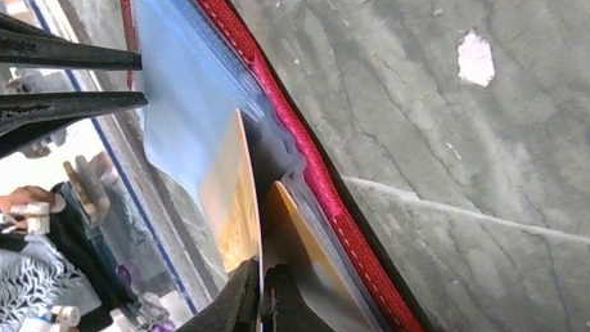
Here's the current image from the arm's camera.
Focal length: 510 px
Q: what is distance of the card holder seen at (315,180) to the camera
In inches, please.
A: 4.8 inches.
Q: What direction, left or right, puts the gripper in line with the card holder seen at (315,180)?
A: Right.
